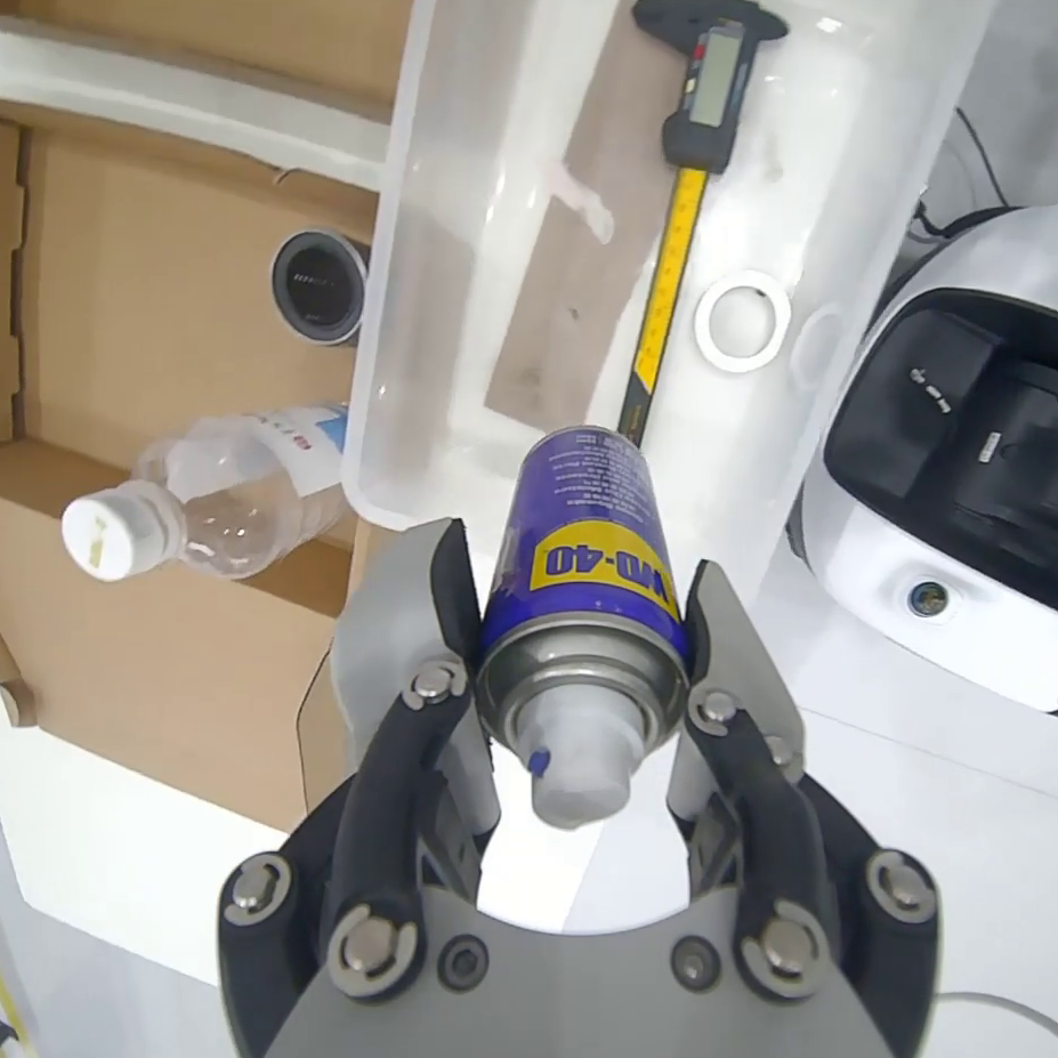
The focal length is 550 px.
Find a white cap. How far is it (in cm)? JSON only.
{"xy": [119, 535], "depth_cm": 17.4}
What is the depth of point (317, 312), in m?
0.256
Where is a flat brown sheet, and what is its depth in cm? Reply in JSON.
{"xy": [557, 292], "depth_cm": 30.0}
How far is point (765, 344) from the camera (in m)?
0.297
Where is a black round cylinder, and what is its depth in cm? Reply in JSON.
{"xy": [320, 287], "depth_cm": 25.3}
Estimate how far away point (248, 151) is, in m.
0.291
